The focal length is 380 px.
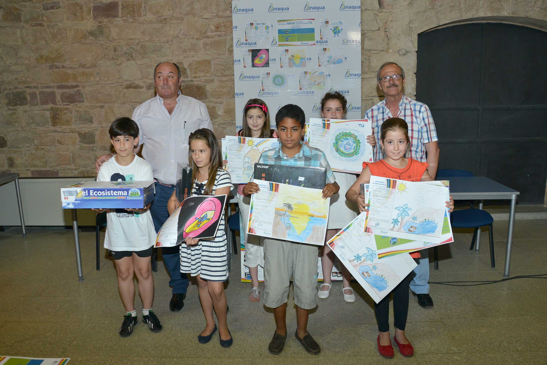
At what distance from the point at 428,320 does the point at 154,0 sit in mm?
4768

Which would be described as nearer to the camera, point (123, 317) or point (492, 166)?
point (123, 317)

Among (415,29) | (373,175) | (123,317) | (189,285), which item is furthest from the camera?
(415,29)

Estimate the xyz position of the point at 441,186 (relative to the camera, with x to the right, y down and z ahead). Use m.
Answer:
(0.94, 0.02, 2.12)

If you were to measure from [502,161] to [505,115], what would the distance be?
2.13 feet

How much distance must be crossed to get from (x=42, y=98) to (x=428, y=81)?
532 centimetres

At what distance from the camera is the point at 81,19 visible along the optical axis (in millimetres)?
4965

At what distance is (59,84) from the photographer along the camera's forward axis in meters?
5.11

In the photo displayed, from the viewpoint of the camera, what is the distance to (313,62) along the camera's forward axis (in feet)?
15.5

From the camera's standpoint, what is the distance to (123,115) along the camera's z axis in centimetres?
517

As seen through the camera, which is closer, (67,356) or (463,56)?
(67,356)

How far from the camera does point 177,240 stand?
213 cm

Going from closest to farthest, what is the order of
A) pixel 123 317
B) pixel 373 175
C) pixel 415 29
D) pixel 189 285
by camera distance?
pixel 373 175, pixel 123 317, pixel 189 285, pixel 415 29

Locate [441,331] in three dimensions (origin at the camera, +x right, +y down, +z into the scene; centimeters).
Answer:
(118, 104, 264)

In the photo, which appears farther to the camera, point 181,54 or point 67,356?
point 181,54

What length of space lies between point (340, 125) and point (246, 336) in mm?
1683

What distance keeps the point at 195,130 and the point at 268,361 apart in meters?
1.57

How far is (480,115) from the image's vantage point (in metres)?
5.33

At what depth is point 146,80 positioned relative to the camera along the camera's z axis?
500 cm

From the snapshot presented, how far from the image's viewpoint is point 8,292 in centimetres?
340

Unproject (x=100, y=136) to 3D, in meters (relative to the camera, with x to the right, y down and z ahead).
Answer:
(-2.37, -0.62, 5.16)

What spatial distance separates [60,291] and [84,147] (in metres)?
2.44

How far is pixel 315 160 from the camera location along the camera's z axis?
2328 mm
